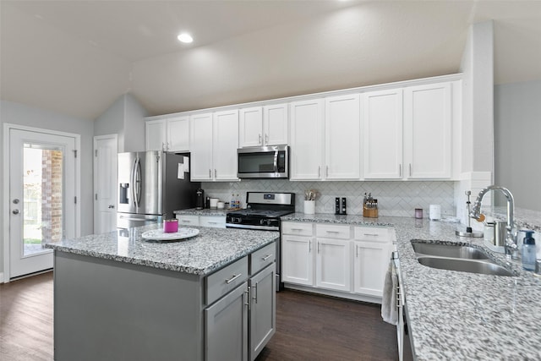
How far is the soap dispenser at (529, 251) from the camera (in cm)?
125.9
